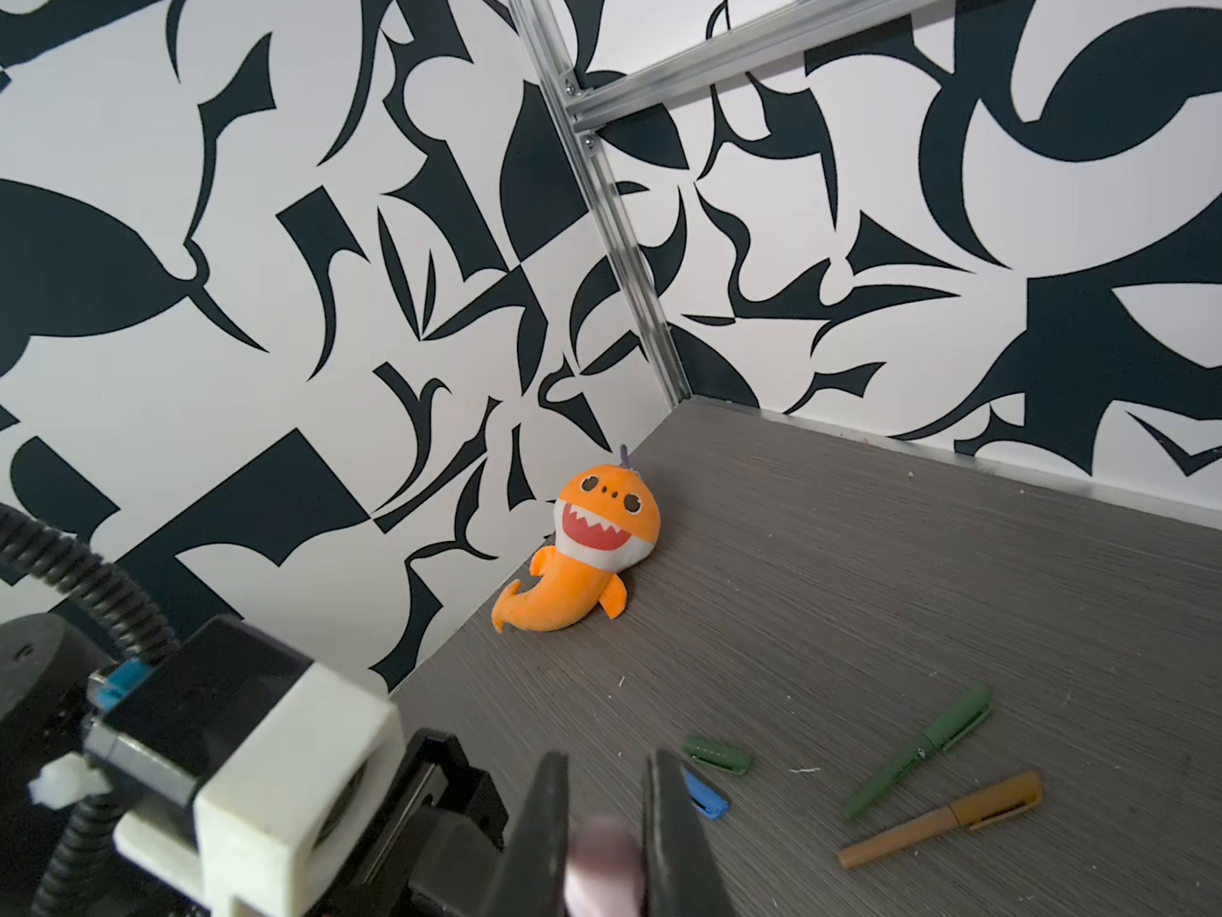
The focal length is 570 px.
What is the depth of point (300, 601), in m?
0.674
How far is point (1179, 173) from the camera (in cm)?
37.4
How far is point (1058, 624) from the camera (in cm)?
43.8
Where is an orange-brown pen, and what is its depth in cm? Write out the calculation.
Pixel: (1013, 796)
Endpoints: (841, 866), (1042, 785)
Size in pixels = √((1042 − 841)² + (866 − 785)²) = 217 px
Real size ≈ 13.7 cm
Depth = focal length × real size / size in pixels = 570 × 13.7 / 217 = 36.0 cm
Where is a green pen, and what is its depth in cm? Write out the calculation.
Pixel: (974, 708)
Endpoints: (846, 820), (990, 692)
Size in pixels = √((990 − 846)² + (820 − 692)²) = 193 px
Real size ≈ 13.6 cm
Depth = focal length × real size / size in pixels = 570 × 13.6 / 193 = 40.2 cm
